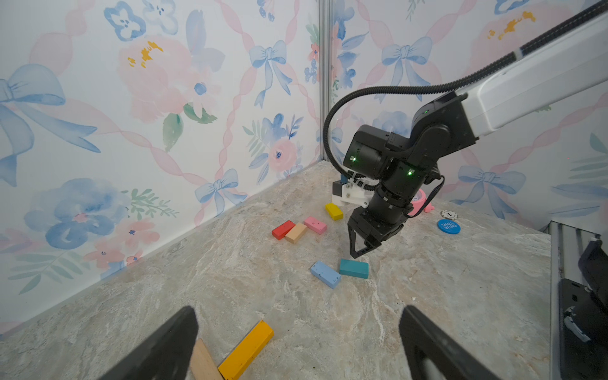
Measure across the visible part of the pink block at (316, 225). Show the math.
Real span ~ 6.2 cm
Opposite edges: (305, 219), (325, 230)
Apparent span = sqrt((325 - 305)**2 + (230 - 219)**2) = 23 px
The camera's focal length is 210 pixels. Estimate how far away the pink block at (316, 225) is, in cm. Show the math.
Distance from the camera = focal length * real span / apparent span = 210 * 6.2 / 23 = 56.6 cm
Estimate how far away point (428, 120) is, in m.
0.27
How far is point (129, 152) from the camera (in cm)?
48.0
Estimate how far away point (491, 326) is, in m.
0.36
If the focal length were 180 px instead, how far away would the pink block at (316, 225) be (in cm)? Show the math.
Distance from the camera = focal length * real span / apparent span = 180 * 6.2 / 23 = 48.5 cm
